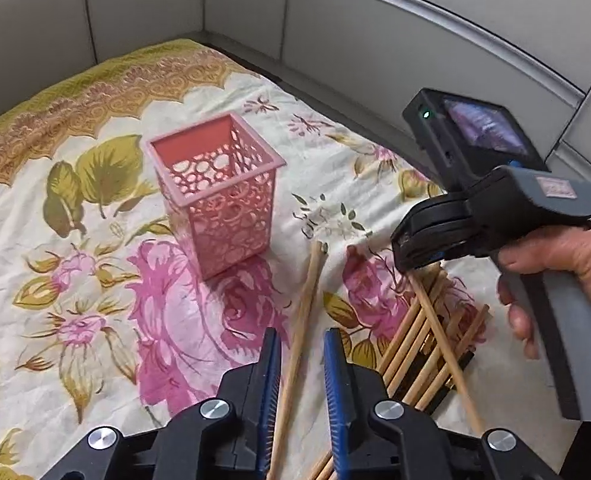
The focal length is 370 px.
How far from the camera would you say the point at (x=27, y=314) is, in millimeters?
Maybe 250 millimeters.
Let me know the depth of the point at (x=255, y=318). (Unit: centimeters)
It's about 28 centimeters away.
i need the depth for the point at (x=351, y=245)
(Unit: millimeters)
Close to 319 millimeters.
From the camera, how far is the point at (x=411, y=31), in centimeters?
Depth: 65 centimeters.
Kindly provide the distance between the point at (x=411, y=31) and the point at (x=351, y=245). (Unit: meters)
0.58 meters or so.
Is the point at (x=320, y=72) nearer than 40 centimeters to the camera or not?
No.
